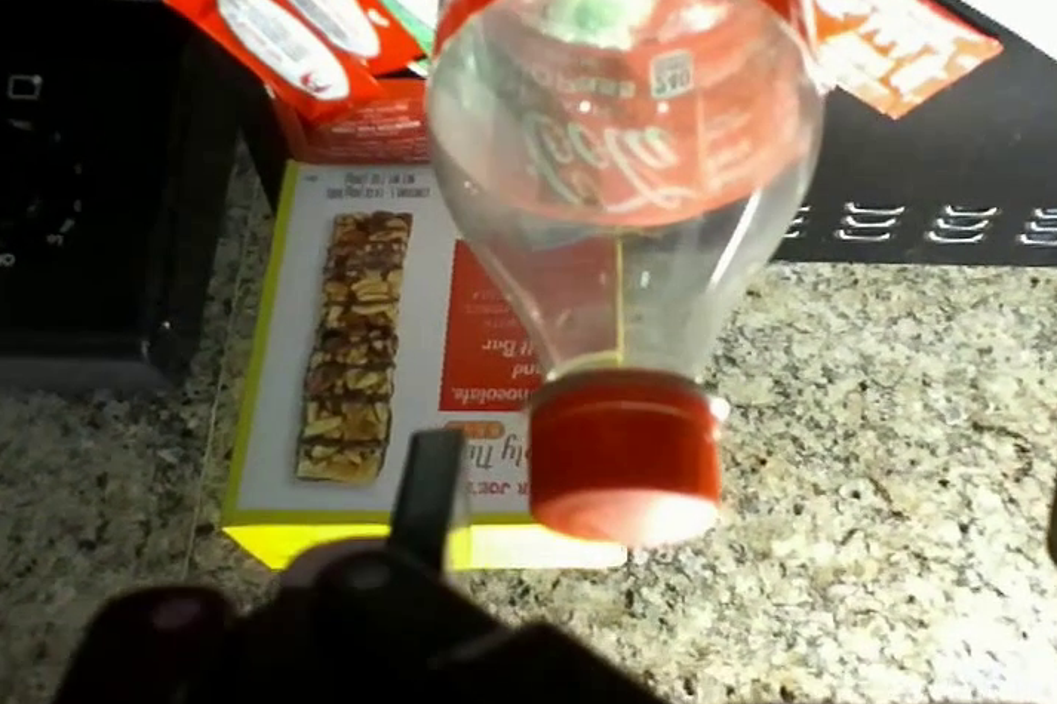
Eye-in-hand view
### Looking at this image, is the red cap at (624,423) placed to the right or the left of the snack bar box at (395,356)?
right

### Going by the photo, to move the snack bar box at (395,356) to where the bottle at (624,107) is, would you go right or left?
right

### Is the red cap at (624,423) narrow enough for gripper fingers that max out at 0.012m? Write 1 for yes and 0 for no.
0

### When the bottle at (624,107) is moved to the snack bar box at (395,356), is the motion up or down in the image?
down

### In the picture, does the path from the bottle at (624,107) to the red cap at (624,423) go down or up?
down

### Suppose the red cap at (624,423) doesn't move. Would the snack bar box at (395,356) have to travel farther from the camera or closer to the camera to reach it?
closer

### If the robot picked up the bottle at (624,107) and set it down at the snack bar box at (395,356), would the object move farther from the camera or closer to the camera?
farther

